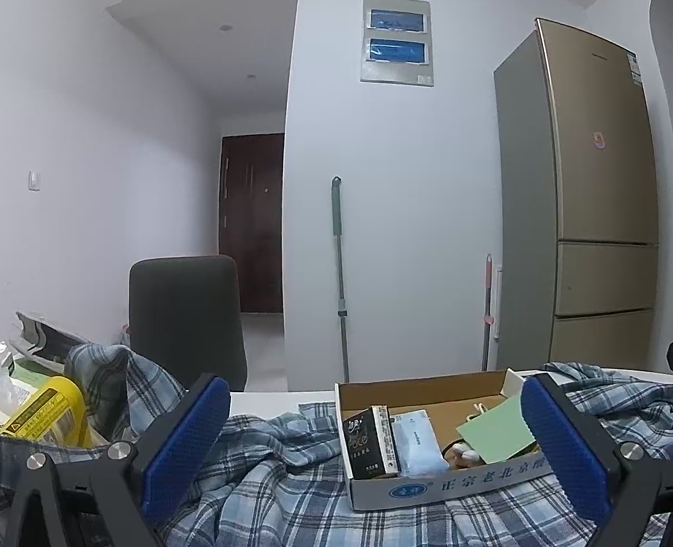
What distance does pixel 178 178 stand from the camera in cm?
299.2

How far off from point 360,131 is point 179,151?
2258mm

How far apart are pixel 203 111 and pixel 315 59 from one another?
2.54 metres

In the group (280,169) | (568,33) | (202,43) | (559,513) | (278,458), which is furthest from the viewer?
(280,169)

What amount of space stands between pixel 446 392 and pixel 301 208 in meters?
1.14

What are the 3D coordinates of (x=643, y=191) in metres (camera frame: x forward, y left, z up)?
(0.896, -1.121, 0.310)

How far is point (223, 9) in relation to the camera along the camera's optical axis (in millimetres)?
1734

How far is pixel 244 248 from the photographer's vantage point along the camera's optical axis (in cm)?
410.5

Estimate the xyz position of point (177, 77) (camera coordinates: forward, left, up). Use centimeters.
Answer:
(258.6, 149.6, 174.3)

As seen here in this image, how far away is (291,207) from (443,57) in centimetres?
99.2

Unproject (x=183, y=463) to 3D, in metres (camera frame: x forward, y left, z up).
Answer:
(0.081, 0.044, -0.052)

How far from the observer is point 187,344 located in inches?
39.56

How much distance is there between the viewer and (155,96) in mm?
2306

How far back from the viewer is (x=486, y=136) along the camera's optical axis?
1.39 metres

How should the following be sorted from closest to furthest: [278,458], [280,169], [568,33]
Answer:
[278,458] < [568,33] < [280,169]

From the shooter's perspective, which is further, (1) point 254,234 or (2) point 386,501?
(1) point 254,234

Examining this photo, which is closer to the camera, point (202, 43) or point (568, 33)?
point (568, 33)

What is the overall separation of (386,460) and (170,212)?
310.9 cm

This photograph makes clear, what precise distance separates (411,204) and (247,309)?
10.395 ft

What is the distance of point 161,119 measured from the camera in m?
2.48

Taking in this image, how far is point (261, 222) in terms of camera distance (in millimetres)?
4059

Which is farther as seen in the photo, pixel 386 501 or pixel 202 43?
pixel 202 43

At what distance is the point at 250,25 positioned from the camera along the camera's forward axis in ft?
6.50
